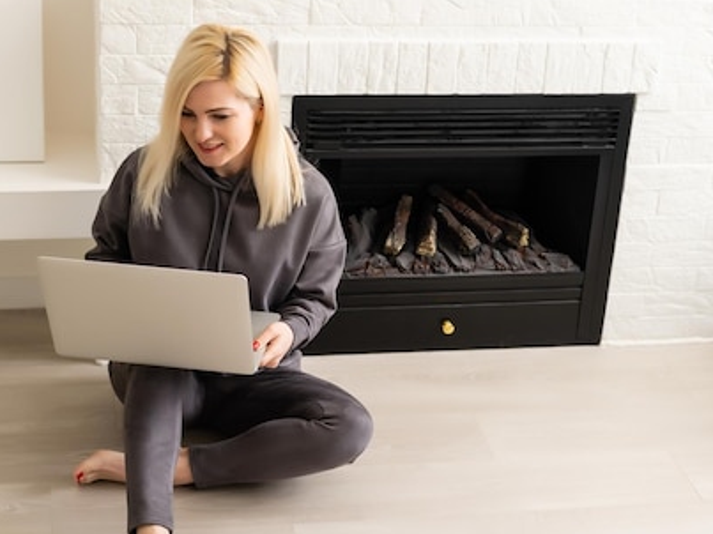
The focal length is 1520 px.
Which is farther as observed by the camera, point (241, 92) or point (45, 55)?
point (45, 55)

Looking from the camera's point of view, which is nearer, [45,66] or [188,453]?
[188,453]

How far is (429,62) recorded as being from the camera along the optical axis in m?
3.24

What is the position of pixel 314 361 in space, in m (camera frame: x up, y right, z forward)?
(-0.22, -0.10, 3.46)

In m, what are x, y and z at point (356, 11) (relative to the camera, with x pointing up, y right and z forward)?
(0.54, 0.00, 3.18)

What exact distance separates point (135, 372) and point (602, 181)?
3.99 feet

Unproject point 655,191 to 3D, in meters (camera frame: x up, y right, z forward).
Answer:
(0.17, 0.69, 3.50)

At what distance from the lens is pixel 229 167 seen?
9.40 feet

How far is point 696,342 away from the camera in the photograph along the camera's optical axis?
371 cm

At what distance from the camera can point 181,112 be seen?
9.04 ft

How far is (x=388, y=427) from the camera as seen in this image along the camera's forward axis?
3.19m

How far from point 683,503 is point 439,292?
80cm

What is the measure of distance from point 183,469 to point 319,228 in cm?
53

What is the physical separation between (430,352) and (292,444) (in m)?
0.76

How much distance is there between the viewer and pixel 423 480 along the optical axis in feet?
9.85

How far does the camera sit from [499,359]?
139 inches

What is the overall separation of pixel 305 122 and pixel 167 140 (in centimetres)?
52

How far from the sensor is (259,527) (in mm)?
2806

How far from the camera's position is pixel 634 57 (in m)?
3.33

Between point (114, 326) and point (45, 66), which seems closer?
point (114, 326)

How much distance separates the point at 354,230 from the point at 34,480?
1027 mm
